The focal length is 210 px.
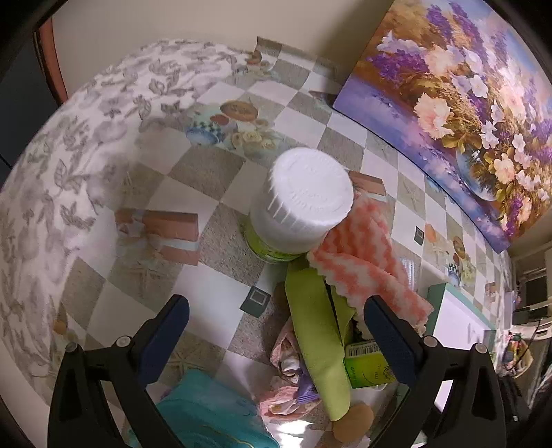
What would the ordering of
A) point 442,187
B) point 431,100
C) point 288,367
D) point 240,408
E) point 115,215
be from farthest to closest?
point 442,187
point 431,100
point 115,215
point 288,367
point 240,408

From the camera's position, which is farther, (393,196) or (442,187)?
(442,187)

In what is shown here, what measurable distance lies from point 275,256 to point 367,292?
0.240 ft

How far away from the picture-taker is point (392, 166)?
0.287 metres

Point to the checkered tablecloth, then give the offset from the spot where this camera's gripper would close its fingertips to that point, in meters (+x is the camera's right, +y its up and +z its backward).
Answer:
(214, 97), offset (-0.088, 0.238, -0.119)

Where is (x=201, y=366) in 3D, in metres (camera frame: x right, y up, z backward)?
(-0.066, -0.116, -0.155)

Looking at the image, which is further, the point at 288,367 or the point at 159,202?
the point at 159,202

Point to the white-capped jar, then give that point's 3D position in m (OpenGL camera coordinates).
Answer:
(303, 203), at (0.015, 0.017, -0.106)

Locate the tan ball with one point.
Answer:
(352, 423)

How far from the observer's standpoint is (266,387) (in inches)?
6.34

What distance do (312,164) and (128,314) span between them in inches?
7.73

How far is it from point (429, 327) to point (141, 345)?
0.294m

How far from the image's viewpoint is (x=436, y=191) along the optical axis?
30.6 cm

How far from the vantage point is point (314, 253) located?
0.551ft

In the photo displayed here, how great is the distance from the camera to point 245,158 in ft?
0.745

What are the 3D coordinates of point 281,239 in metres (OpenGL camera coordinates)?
(0.004, -0.002, -0.131)

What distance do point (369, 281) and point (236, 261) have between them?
0.116 metres

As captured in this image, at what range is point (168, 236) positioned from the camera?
182 millimetres

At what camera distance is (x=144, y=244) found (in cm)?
17.4

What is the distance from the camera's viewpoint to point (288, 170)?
11.0 centimetres

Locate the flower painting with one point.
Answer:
(466,85)
